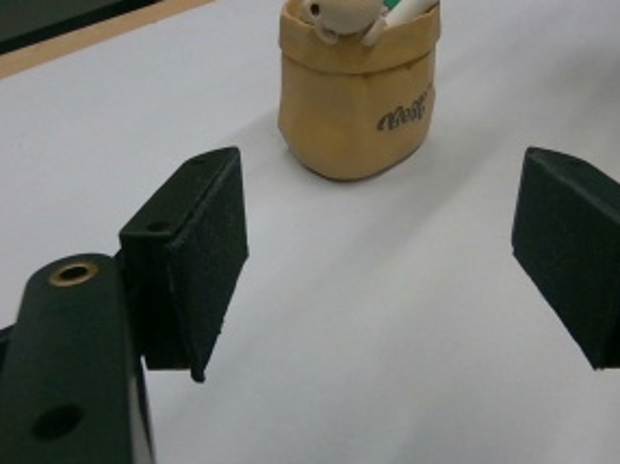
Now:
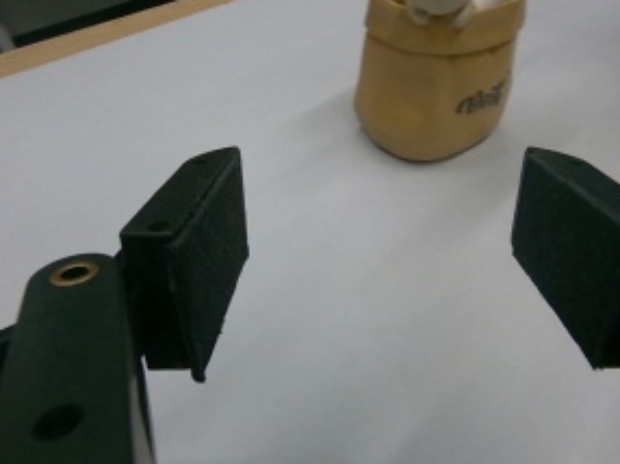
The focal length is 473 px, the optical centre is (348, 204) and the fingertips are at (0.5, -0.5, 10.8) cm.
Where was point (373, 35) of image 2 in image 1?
[288, 56]
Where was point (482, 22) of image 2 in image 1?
[393, 39]
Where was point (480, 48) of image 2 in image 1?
[394, 64]
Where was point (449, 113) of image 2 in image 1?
[371, 131]
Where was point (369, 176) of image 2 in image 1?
[301, 197]
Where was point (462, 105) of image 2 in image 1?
[383, 121]
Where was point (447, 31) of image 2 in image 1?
[358, 50]
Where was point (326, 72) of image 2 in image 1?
[253, 90]
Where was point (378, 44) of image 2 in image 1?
[293, 64]
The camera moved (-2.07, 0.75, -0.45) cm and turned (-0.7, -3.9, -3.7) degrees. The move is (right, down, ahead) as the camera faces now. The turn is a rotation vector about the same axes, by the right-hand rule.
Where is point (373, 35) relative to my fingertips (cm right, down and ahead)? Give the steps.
Match in image 1: (288, 56)
Lens distortion: small
Without the rotation = (288, 56) rotated by (0.7, 3.9, 3.7) degrees = (330, 48)
Parallax in x = 330 - 373 = -43 px
Pixels from centre = 330 - 348 = -18 px
Depth = (focal length * move right - pixels from centre * move ahead) / parallax = (473 * (-2.07) - (-18) * (-0.45)) / (-43) = (-979.11 - 8.1) / (-43) = -987.21 / (-43) = 23.0 cm
Right of the camera = (x - centre x) * depth / focal length = (373 - 348) * 23.0 / 473 = 1.2 cm
Down from the camera = (y - centre y) * depth / focal length = (35 - 204) * 23.0 / 473 = -8.2 cm
Offset = (right, down, depth) - fingertips = (1.2, -8.2, 23.0) - (0.5, -0.5, 10.8) = (0.7, -7.7, 12.2) cm
Between the fingers? no
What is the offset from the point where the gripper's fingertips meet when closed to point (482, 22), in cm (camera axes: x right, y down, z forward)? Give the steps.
Match in image 1: (393, 39)
Lens distortion: small
Without the rotation = (393, 39) rotated by (0.7, 3.9, 3.7) degrees = (437, 35)
Parallax in x = 437 - 482 = -45 px
Pixels from centre = 437 - 348 = 89 px
Depth = (focal length * move right - pixels from centre * move ahead) / parallax = (473 * (-2.07) - 89 * (-0.45)) / (-45) = (-979.11 - (-40.05)) / (-45) = -939.06 / (-45) = 20.9 cm
Right of the camera = (x - centre x) * depth / focal length = (482 - 348) * 20.9 / 473 = 5.9 cm
Down from the camera = (y - centre y) * depth / focal length = (22 - 204) * 20.9 / 473 = -8.0 cm
Offset = (right, down, depth) - fingertips = (5.9, -8.0, 20.9) - (0.5, -0.5, 10.8) = (5.4, -7.5, 10.1) cm
Between the fingers? no
